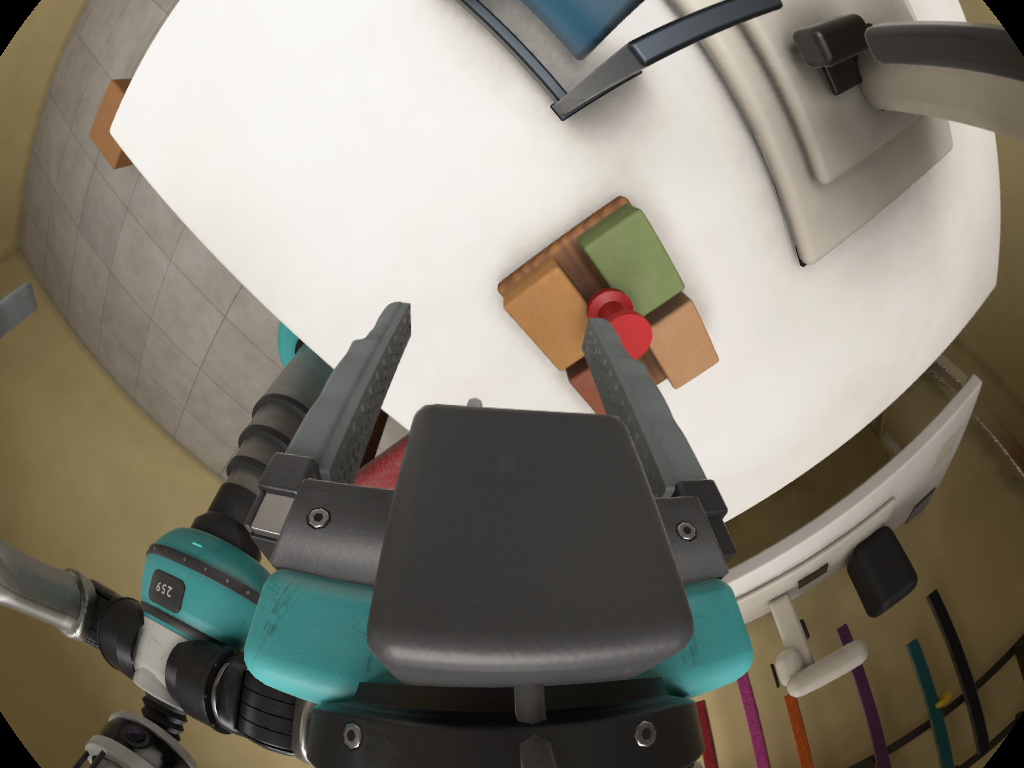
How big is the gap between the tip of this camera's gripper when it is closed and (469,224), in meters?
0.215

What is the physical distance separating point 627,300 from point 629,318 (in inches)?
2.01

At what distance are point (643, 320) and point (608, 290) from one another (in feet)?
0.180

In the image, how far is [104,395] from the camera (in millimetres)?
1189

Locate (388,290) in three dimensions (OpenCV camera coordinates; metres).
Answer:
(-0.133, -0.100, 0.370)

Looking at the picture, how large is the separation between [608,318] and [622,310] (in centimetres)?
2.6

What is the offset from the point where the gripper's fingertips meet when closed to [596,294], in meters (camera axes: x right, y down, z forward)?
(0.082, -0.053, 0.151)

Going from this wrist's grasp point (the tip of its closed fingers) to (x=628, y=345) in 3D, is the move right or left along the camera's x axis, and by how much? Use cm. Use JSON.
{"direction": "right", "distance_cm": 10.0}

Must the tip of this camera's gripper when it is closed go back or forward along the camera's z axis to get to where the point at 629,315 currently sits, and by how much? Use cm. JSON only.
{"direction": "forward", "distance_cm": 10.4}

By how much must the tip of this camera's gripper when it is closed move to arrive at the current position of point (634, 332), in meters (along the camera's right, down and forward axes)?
(0.104, -0.014, 0.112)

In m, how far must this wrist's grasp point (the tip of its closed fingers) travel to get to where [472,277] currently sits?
0.219

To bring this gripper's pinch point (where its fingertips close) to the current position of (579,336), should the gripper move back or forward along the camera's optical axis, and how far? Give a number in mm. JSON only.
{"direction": "forward", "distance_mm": 179}

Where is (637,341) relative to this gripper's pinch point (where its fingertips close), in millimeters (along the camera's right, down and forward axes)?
(108, -7, 117)

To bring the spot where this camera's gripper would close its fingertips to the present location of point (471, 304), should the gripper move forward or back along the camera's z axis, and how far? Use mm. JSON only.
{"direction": "forward", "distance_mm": 218}

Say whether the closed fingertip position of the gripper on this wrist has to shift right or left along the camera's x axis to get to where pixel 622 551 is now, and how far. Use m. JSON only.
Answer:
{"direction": "right", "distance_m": 0.017}

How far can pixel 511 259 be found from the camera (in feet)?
1.171

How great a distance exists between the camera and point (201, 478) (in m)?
1.608

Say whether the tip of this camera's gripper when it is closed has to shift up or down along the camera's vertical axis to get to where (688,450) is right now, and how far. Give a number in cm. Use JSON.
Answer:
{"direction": "down", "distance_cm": 4.6}

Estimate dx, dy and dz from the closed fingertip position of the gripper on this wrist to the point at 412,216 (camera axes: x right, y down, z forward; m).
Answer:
(-0.092, -0.138, 0.159)

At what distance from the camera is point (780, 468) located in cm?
58.7
